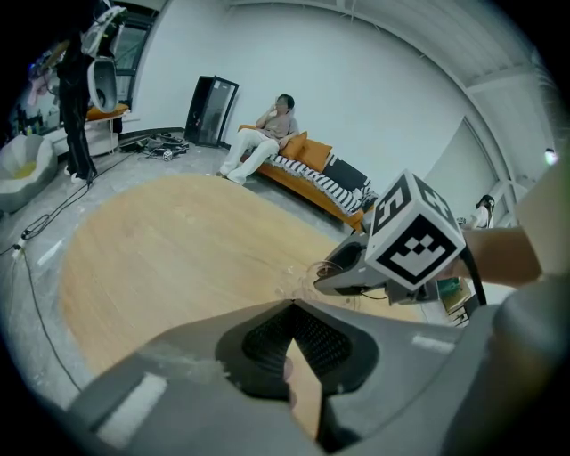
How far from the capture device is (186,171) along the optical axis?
106.9 cm

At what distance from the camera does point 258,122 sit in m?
1.304

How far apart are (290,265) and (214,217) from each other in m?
0.187

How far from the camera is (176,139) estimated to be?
1302 millimetres

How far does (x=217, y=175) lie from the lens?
3.687 feet

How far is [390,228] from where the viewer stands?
3.41 inches

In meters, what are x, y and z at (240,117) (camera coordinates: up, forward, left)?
(1.647, 1.560, 0.685)

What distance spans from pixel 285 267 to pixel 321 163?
1515 millimetres

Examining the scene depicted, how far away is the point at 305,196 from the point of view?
4.389 ft

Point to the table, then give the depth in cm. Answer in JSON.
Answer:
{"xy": [170, 250], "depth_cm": 17.4}

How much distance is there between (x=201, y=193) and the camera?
290mm

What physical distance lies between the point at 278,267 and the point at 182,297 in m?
0.163

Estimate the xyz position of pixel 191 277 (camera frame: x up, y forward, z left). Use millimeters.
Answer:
(-69, 166, 140)

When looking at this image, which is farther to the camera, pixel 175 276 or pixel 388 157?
pixel 388 157

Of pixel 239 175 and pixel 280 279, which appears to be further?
pixel 239 175

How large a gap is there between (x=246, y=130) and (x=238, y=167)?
356 millimetres

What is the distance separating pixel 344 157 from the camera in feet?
5.001

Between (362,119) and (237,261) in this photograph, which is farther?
(362,119)
